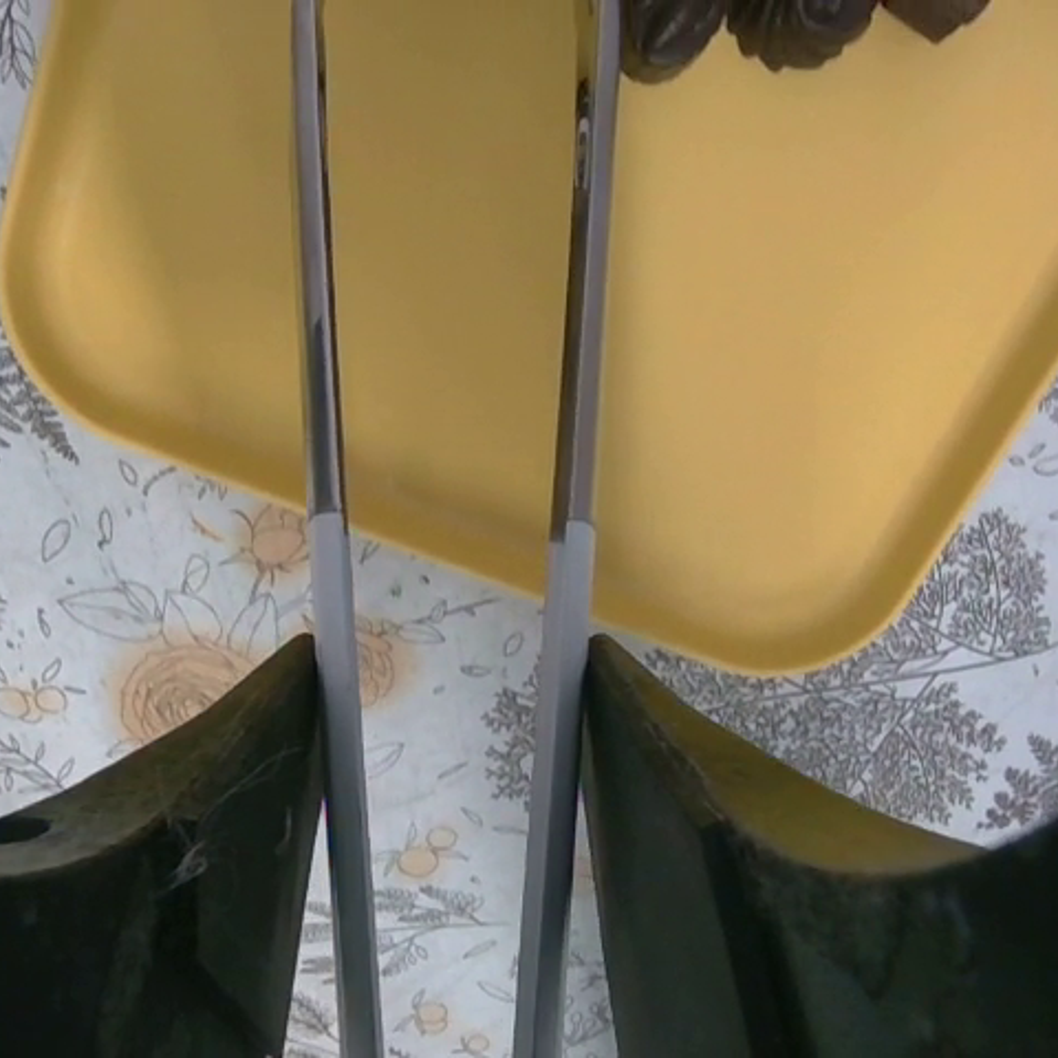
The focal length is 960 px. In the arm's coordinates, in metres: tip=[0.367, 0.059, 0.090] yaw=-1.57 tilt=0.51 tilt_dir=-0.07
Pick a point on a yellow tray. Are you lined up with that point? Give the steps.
Yellow tray: at (884, 210)
Where the gripper would land: (441, 492)
Gap right in the picture: about 0.098 m
Gap up in the picture: about 0.063 m
Picture right, in the arm's axes = (cos(yaw), sin(yaw)) = (cos(-1.57), sin(-1.57)) = (0.001, -1.000)
Picture up, in the arm's axes = (-sin(yaw), cos(yaw)) = (1.000, 0.001)
Move = gap right * picture right + gap up * picture up = 0.098 * (0.001, -1.000) + 0.063 * (1.000, 0.001) = (0.063, -0.098) m
Target = tip + move = (0.367, 0.059) + (0.063, -0.098) = (0.430, -0.039) m
Length of the move = sqrt(0.063^2 + (-0.098)^2) = 0.117 m
Lined up (within 0.02 m)? 0.117 >= 0.02, so no
